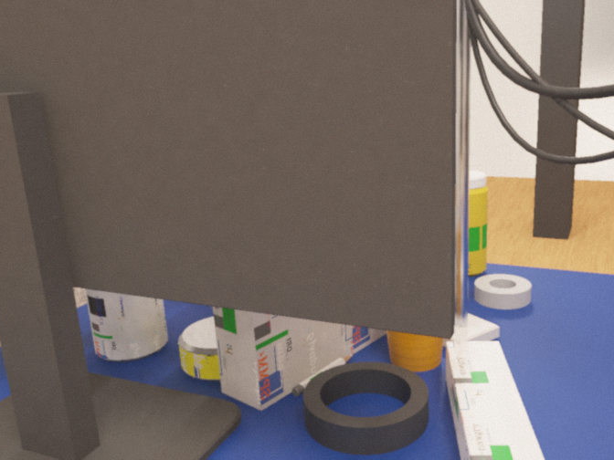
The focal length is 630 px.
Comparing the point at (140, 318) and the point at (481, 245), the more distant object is the point at (481, 245).
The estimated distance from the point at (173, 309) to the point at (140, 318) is 5.4 inches.
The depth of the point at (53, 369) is 18.2 inches.
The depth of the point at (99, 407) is 22.0 inches.
